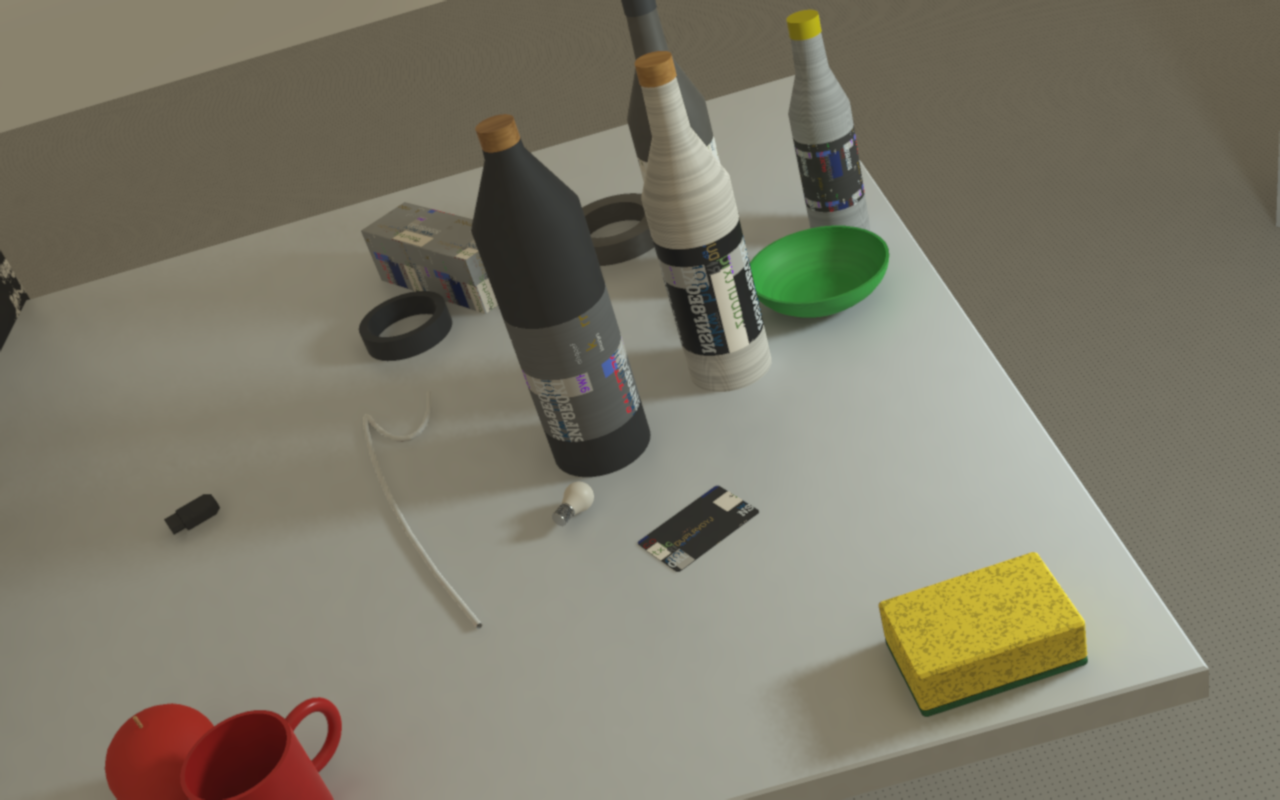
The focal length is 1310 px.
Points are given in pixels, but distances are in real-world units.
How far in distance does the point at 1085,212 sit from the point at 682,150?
209.3 centimetres

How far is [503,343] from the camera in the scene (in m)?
1.33

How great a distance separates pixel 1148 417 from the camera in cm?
232.6

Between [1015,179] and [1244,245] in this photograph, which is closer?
[1244,245]

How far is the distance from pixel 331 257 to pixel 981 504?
3.002 feet

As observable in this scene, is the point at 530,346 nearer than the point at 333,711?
No

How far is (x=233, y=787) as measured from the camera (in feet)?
2.94

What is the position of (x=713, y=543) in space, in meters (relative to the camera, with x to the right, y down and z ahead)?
(0.057, 0.111, 1.016)

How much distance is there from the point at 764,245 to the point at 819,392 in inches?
10.76

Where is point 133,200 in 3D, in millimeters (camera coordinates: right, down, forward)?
(-1696, -668, 4403)

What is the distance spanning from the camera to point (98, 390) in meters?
1.47

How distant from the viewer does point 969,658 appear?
0.82 metres

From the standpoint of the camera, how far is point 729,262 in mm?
1104

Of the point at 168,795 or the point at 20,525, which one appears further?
the point at 20,525

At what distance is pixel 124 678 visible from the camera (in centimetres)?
106.1

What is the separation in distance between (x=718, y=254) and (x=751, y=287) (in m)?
0.06

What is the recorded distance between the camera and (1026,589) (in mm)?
850
